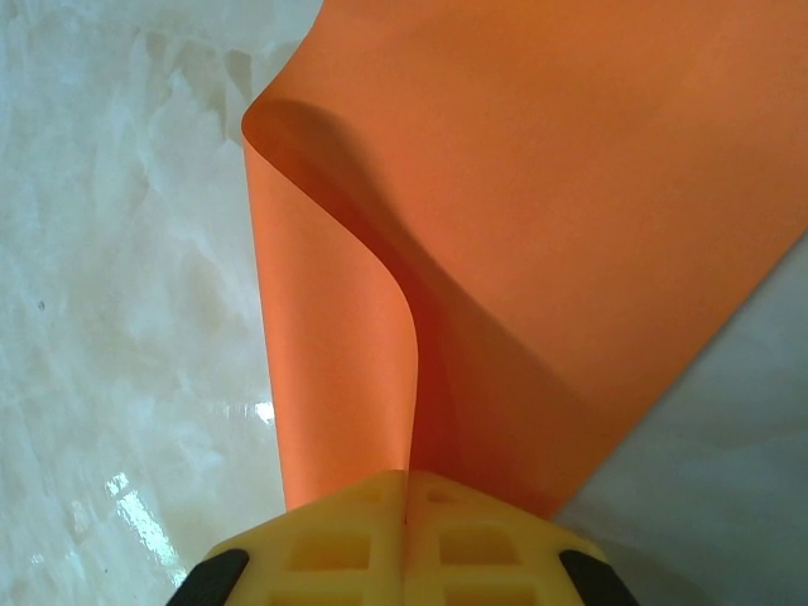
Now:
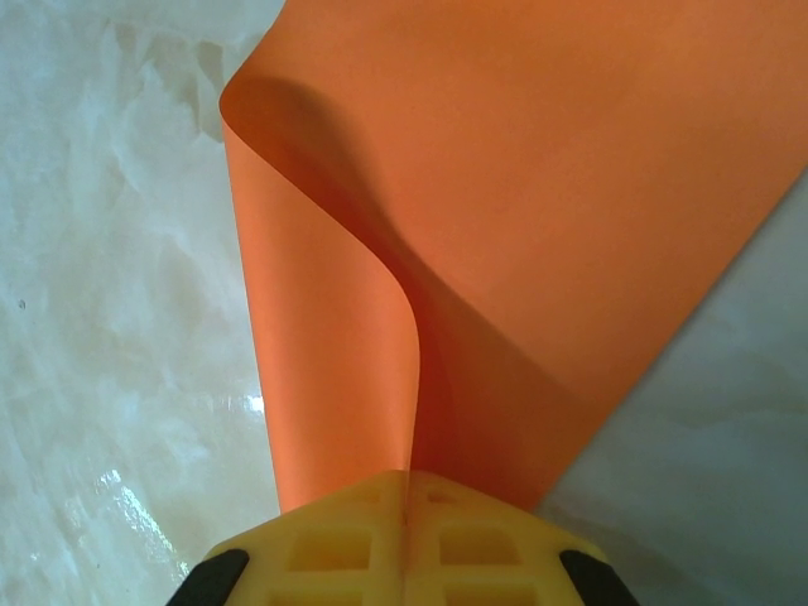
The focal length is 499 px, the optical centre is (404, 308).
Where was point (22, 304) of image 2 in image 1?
[41, 305]
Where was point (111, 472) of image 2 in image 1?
[120, 476]
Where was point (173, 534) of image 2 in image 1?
[183, 540]
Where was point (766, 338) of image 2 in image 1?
[803, 359]
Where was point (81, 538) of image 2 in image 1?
[87, 541]
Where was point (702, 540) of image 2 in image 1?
[733, 565]
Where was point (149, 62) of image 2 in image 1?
[178, 70]
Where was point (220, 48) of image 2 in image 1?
[249, 57]
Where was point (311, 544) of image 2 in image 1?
on the gripper
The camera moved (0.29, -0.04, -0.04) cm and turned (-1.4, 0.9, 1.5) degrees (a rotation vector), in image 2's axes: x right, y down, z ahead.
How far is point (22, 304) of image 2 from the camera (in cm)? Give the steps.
Same point in image 1: (41, 305)
Lens distortion: small
Without the rotation = (41, 305) rotated by (1.4, -0.9, -1.5) degrees = (29, 302)
Shift in x = 29 - 22 = 7 px, too small to triangulate
Estimated depth ≈ 17.2 cm
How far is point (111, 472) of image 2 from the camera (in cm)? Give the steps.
Same point in image 1: (120, 476)
Lens distortion: small
Without the rotation = (120, 476) rotated by (1.4, -0.9, -1.5) degrees = (116, 471)
Shift in x = 116 - 111 = 5 px, too small to triangulate
Estimated depth ≈ 14.9 cm
